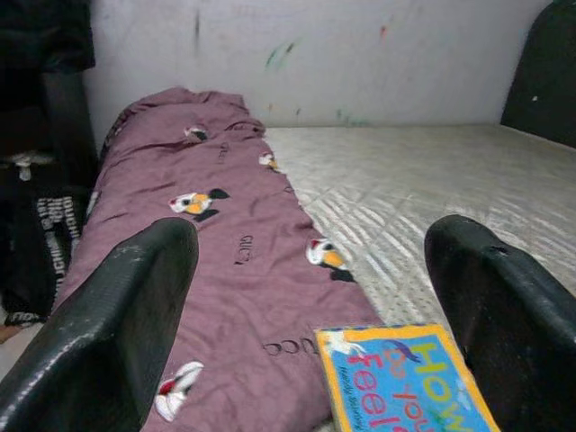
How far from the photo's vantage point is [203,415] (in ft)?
1.048

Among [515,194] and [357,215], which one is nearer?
[357,215]

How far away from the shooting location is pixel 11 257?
3.321 ft

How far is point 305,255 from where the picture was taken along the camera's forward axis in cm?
63.4

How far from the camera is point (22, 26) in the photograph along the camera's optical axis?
820 mm

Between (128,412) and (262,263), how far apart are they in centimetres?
54.7

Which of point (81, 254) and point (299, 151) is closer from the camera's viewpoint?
point (81, 254)

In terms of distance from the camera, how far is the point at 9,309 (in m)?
1.010

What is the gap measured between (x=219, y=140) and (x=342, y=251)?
0.612 m

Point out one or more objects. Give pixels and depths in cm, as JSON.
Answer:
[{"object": "book", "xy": [405, 378], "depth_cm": 41.8}, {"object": "purple blanket", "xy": [206, 270], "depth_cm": 58.7}]

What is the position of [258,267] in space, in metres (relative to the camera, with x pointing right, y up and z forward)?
(-0.053, -0.084, 0.598)

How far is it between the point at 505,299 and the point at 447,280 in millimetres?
22

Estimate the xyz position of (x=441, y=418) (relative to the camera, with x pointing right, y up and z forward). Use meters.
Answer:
(0.161, -0.215, 0.389)

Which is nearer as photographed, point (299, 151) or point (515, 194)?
point (515, 194)

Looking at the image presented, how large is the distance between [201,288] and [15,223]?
2.578 feet

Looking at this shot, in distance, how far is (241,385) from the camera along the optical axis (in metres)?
0.355

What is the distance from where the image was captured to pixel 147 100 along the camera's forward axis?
4.137ft

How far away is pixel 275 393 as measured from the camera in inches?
14.01
